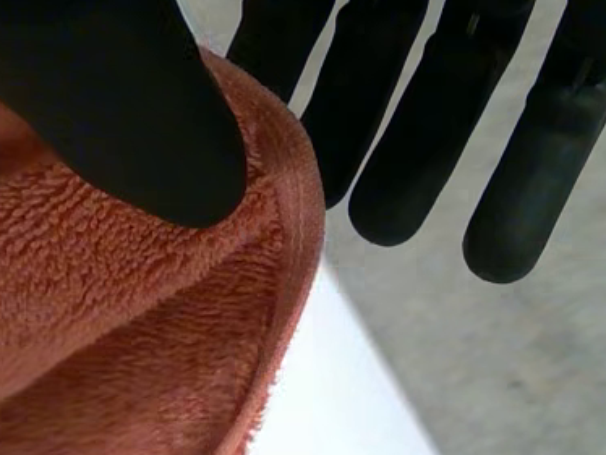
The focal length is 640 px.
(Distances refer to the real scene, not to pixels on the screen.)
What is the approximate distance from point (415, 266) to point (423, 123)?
0.503 m

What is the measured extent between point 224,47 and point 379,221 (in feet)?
1.955

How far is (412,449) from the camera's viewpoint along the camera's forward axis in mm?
591

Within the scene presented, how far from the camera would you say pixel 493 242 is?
12.0cm

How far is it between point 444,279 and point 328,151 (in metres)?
0.497

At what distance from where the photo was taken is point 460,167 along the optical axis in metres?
0.592

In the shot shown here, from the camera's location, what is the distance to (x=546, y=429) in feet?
1.911

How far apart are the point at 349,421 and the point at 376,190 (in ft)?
1.424

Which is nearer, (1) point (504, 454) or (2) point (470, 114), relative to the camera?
(2) point (470, 114)

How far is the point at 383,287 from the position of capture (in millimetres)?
638

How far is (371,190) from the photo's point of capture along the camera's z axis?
5.16 inches

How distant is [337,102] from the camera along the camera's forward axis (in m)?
0.135

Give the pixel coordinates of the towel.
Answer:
(5, 413)

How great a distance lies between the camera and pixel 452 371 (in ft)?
2.021

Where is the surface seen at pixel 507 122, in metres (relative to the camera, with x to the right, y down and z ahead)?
(0.182, -0.093, 0.570)

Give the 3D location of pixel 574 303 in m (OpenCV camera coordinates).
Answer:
(0.241, 0.068, 0.562)
